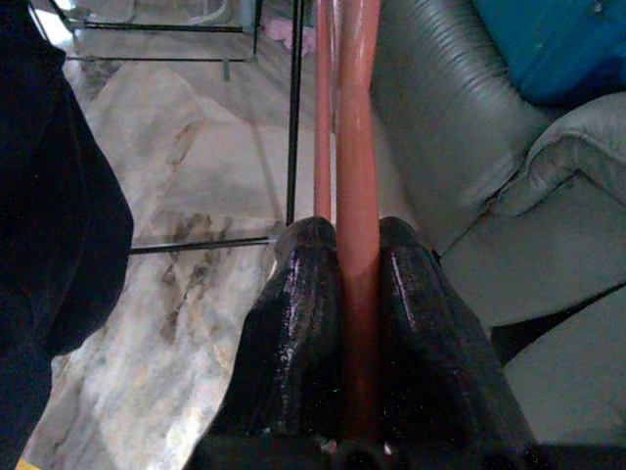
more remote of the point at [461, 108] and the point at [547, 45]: the point at [461, 108]
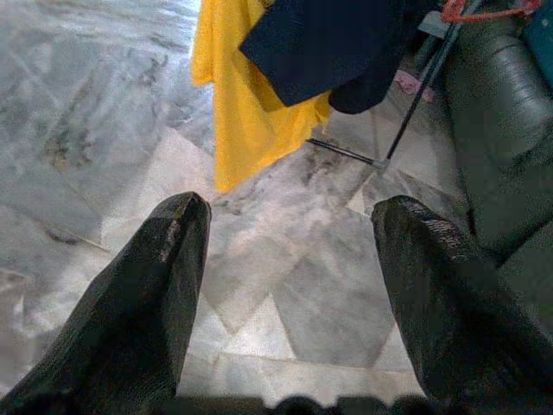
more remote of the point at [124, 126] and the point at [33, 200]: the point at [124, 126]
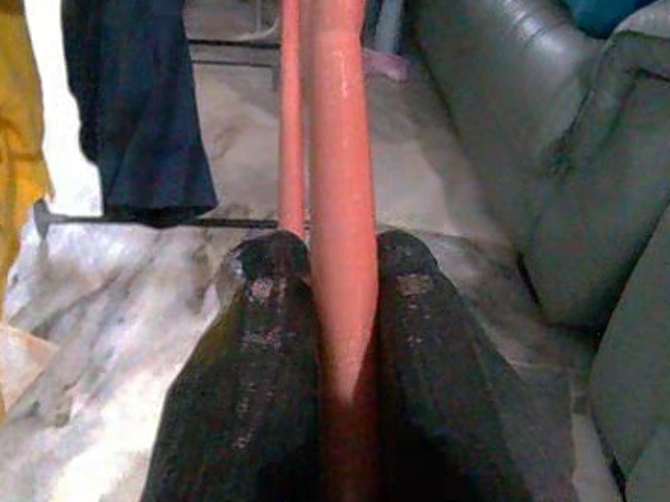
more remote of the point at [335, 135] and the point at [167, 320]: the point at [167, 320]
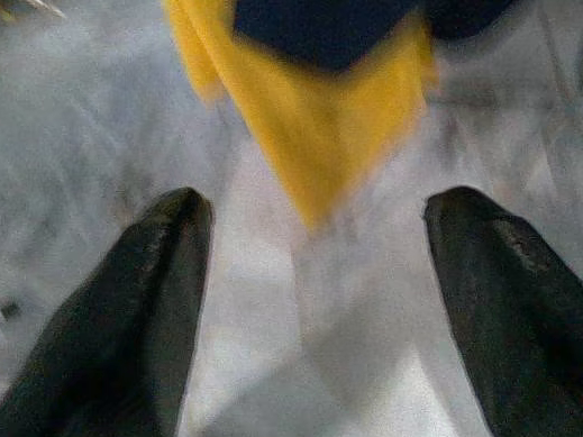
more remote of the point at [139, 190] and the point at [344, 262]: the point at [139, 190]
